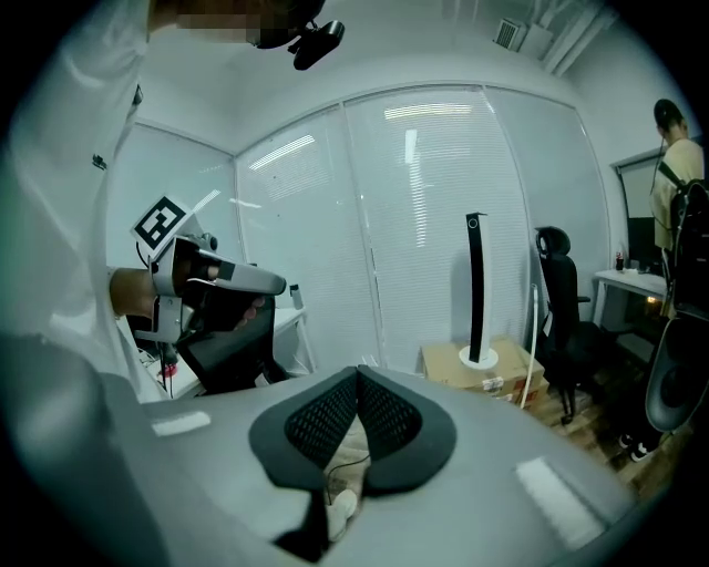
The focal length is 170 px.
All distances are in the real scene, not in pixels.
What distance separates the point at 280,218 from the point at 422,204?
1.098 meters

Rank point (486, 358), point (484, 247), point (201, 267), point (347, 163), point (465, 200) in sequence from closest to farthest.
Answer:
point (201, 267), point (484, 247), point (486, 358), point (465, 200), point (347, 163)

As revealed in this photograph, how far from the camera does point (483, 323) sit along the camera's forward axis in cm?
75.4

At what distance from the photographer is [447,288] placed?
1078mm

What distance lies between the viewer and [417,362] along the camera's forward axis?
1236 millimetres

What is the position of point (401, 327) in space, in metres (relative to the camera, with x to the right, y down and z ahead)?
(0.363, 0.334, 1.209)

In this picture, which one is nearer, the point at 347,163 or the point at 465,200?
the point at 465,200

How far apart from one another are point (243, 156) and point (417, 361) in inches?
98.51

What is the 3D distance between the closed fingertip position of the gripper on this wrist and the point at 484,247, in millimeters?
910

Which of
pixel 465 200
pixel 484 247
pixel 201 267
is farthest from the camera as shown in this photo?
pixel 465 200

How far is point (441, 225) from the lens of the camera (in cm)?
101.5

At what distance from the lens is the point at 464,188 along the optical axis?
3.032ft

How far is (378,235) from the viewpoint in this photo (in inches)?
44.45

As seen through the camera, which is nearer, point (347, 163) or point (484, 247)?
point (484, 247)

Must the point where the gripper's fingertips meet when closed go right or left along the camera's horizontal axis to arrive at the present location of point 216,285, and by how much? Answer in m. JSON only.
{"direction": "left", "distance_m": 0.131}

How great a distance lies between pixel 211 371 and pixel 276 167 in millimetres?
1528

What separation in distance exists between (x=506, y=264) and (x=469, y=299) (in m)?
0.377

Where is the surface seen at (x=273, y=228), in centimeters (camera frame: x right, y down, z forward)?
(-68.2, -46.2, 131.9)

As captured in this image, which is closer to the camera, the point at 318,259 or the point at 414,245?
the point at 414,245

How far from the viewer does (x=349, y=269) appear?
4.010ft

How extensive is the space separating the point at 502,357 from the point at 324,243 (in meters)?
1.443

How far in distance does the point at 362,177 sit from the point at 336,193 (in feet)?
0.727

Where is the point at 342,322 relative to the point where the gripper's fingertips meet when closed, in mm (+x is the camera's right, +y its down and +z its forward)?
(-75, 267, 1209)

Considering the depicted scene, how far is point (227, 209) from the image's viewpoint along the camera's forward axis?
4.251ft

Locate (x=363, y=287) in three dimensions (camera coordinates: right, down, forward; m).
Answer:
(0.079, 0.034, 1.220)

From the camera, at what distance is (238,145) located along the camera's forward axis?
1.173 meters

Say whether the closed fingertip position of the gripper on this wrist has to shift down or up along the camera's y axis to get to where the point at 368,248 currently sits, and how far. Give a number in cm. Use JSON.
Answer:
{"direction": "up", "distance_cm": 29.3}
